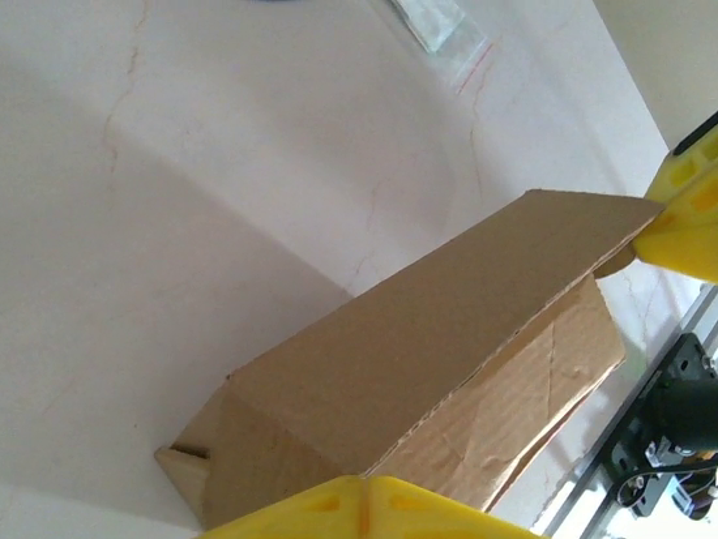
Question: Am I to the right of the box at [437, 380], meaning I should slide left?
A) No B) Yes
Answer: A) No

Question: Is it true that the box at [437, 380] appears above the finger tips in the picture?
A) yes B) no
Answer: A) yes

